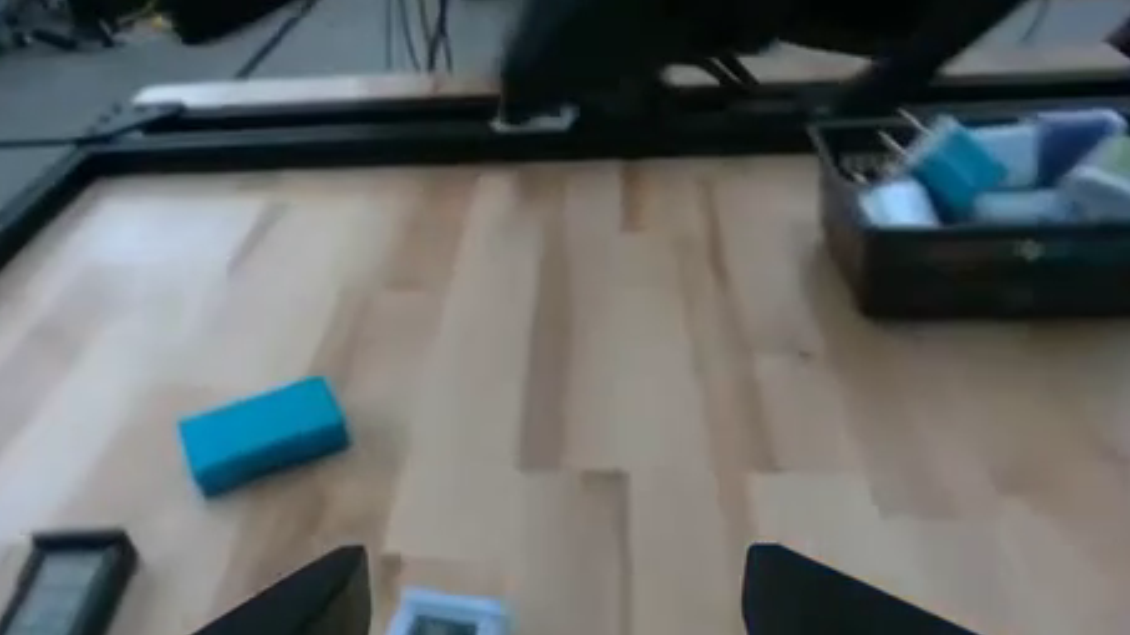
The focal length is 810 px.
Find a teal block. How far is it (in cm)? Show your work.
Location: (262, 437)
Edge pixels: (188, 461), (342, 410)
Size in pixels = sqrt((342 - 188)**2 + (461 - 410)**2) = 162 px
True size ~ 6.2 cm
Depth = focal length * true size / size in pixels = 810 * 6.2 / 162 = 31.0 cm
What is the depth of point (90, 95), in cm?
331.4
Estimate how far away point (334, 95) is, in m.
0.603
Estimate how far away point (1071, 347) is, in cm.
34.0
